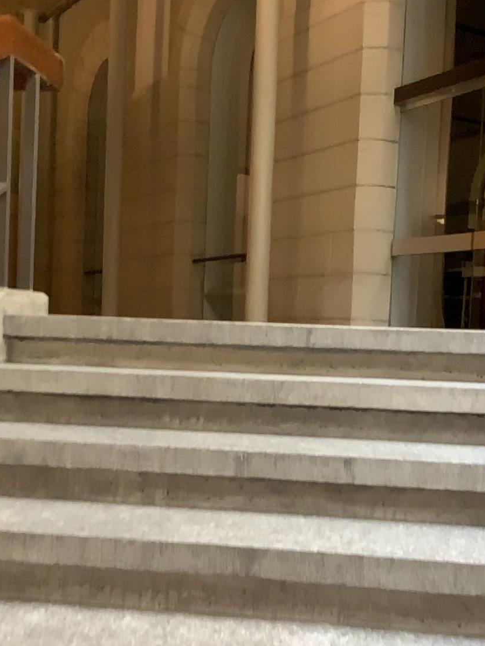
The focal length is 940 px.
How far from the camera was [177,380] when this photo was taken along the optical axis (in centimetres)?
257

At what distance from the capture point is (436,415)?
8.04ft

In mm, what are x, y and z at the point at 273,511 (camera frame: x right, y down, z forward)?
(71, 430, 2109)

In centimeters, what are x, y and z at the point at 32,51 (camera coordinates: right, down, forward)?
(-69, -90, 319)

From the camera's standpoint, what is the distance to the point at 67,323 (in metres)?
2.92

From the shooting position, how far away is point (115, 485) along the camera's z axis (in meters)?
2.25

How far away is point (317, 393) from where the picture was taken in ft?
8.28

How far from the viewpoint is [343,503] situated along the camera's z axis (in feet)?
7.03

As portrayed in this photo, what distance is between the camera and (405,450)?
87.9 inches

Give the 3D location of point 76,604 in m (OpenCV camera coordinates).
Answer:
(-0.33, 0.57, 1.87)

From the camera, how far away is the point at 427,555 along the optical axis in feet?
6.06

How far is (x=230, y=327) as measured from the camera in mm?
2900
